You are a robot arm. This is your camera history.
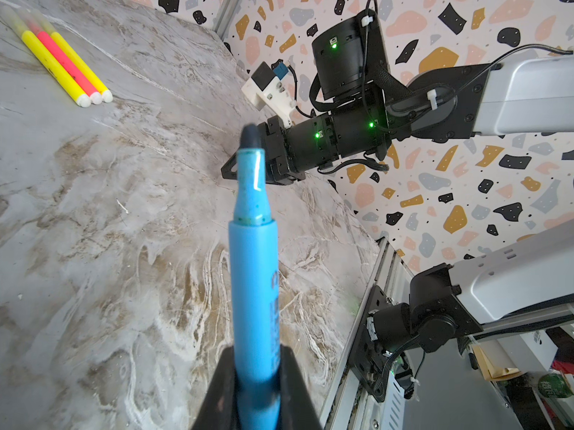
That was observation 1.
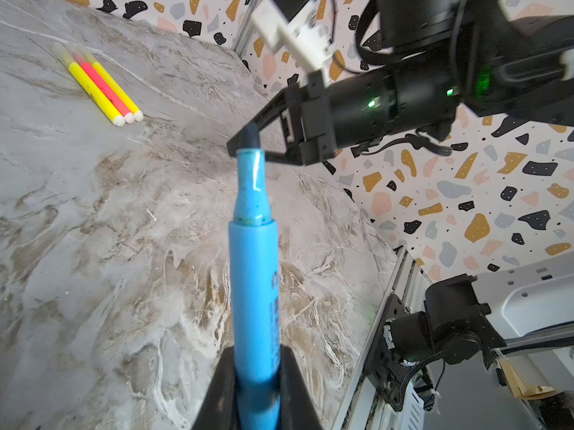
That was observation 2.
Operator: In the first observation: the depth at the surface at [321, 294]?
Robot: 39.2 cm
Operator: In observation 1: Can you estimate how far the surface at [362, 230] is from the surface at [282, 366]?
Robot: 58.9 cm
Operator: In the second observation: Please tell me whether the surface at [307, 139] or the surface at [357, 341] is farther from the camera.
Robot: the surface at [357, 341]
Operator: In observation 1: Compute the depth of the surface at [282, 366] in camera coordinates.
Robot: 6.6 cm
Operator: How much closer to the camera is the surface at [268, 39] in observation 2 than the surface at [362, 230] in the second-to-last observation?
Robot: 40.2 cm
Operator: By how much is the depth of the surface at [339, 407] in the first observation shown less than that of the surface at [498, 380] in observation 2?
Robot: 30.3 cm
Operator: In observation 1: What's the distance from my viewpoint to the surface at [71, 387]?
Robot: 15.2 cm
